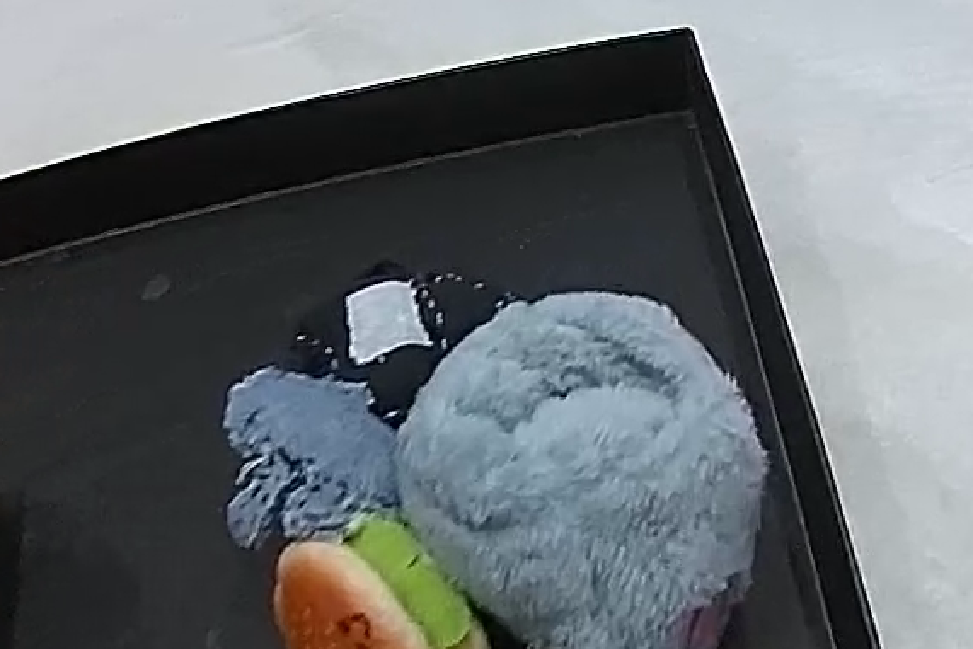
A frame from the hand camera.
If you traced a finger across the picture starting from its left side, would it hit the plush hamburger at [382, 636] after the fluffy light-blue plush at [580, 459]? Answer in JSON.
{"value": "no"}
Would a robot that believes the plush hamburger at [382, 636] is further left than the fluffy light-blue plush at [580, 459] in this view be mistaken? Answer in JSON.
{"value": "no"}
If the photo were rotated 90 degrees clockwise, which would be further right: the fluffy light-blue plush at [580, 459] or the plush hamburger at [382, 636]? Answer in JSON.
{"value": "the fluffy light-blue plush"}
